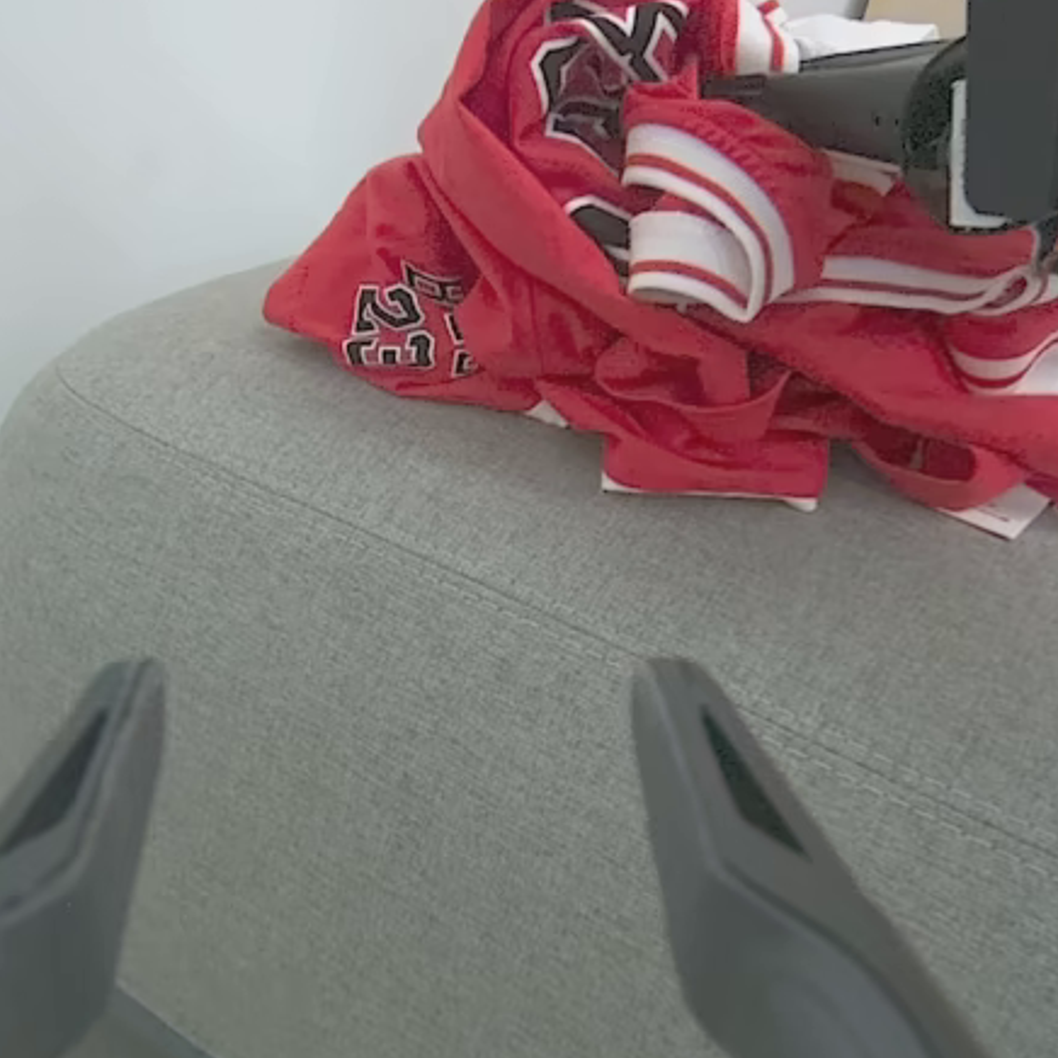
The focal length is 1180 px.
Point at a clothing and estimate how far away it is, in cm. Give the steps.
Location: (639, 272)
Edge pixels: (450, 78), (1005, 494)
Size in the image = √((1005 - 450)² + (494 - 78)²) = 694 px
Physical size ≈ 19.6 cm
Depth = focal length × physical size / size in the image = 1180 × 19.6 / 694 = 33.3 cm
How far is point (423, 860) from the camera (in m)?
0.340
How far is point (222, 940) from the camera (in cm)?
39.7
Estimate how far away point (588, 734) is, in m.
0.316
